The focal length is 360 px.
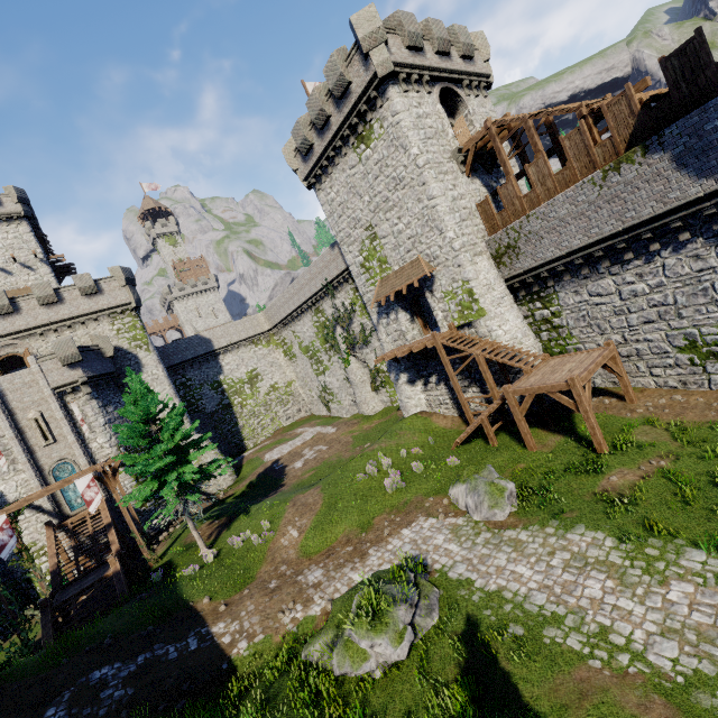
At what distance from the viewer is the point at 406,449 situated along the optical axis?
2273cm

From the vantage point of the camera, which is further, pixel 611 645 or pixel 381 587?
pixel 381 587

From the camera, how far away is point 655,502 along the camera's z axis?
11.0m

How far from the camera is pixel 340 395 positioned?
42469 millimetres

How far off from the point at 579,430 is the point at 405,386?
12874 mm

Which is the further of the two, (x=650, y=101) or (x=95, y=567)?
(x=95, y=567)

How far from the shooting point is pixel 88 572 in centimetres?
2045

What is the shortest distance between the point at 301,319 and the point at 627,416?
1324 inches

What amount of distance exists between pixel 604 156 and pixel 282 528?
2282cm

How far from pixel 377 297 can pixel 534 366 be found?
1160 cm

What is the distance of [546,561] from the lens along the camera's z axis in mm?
10672

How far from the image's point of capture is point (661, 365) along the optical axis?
1591cm

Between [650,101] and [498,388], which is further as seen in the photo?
[498,388]

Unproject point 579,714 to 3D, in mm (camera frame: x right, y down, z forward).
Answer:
(4253, 6850, 6926)

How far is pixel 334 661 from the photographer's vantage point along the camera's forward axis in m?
9.98

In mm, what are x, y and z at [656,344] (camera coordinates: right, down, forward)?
(13042, -614, 15719)

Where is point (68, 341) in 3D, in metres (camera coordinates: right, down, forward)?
(-22.42, -1.34, 27.75)

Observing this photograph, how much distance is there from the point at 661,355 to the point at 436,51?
2059 cm

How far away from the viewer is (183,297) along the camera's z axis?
77688 millimetres

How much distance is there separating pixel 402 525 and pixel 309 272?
27329 mm

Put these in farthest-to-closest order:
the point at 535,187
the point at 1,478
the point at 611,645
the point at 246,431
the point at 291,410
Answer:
the point at 291,410, the point at 246,431, the point at 1,478, the point at 535,187, the point at 611,645

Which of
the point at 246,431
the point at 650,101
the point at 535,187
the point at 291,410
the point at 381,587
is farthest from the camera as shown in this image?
the point at 291,410

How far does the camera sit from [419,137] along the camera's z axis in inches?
778
